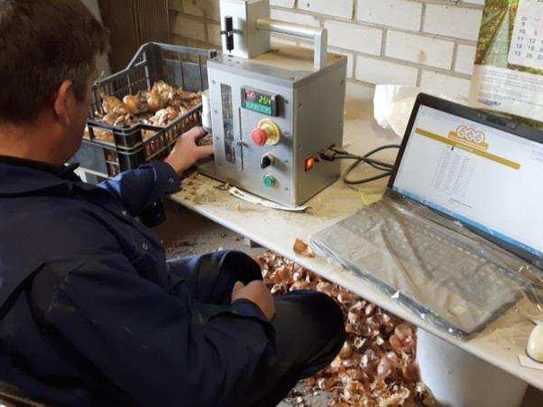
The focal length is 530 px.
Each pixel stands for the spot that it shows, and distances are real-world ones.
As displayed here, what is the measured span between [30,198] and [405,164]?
0.84 meters

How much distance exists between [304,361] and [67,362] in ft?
2.01

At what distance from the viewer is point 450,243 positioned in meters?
1.16

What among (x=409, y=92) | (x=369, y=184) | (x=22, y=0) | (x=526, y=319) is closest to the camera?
(x=22, y=0)

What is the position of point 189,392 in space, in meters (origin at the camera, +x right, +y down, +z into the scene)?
(-0.13, 0.31, 0.86)

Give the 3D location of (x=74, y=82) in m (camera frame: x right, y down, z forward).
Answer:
(-0.34, -0.21, 0.90)

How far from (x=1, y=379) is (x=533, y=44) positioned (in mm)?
1512

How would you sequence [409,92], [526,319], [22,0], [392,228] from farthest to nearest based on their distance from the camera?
1. [409,92]
2. [392,228]
3. [526,319]
4. [22,0]

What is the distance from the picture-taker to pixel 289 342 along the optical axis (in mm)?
1229

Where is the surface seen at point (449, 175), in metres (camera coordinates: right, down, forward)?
(0.40, -0.06, 1.20)

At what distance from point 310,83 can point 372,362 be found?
102 centimetres

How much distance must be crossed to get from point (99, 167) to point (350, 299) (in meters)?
1.03

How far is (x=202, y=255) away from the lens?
1.40 meters

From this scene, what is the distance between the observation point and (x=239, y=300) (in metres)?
1.09

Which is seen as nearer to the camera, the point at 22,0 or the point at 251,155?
the point at 22,0

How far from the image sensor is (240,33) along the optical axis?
1.32m

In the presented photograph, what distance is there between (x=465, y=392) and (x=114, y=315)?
3.60 feet

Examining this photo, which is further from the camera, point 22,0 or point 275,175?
point 275,175

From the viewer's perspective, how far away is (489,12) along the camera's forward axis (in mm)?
1564

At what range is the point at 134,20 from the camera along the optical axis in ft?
9.21

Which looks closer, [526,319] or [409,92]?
[526,319]

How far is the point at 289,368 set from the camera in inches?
47.3

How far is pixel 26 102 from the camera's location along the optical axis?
0.85 m
